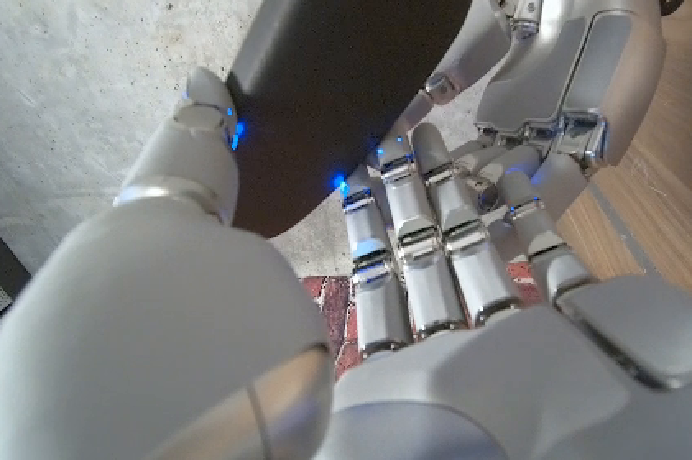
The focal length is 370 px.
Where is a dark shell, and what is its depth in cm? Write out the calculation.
Position in the image: (342, 50)
Opposite edges: (250, 29), (404, 106)
Size in pixels = √((404 - 250)² + (106 - 29)²) = 172 px
Physical size ≈ 5.2 cm
Depth = focal length · physical size / size in pixels = 370 · 5.2 / 172 = 11.2 cm
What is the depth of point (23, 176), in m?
1.417
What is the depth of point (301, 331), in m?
0.052
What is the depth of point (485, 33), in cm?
20.6
